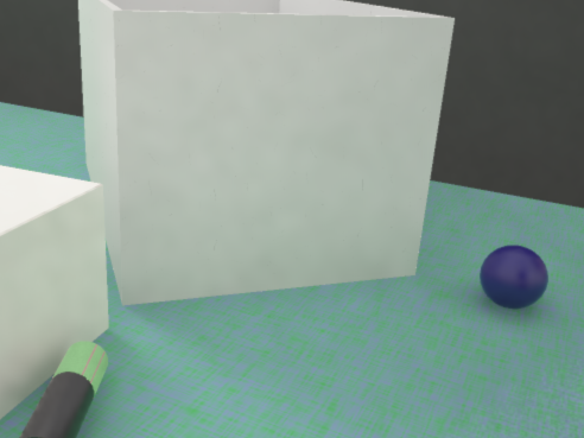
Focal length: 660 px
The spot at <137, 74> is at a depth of 0.344 metres.
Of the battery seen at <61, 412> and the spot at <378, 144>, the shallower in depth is the battery seen at <61, 412>.
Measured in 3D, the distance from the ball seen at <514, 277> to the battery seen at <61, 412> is 0.270 metres.
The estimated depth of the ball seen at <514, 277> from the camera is 0.402 metres.
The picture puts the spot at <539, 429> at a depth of 0.314 metres.
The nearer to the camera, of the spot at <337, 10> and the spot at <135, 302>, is the spot at <135, 302>.
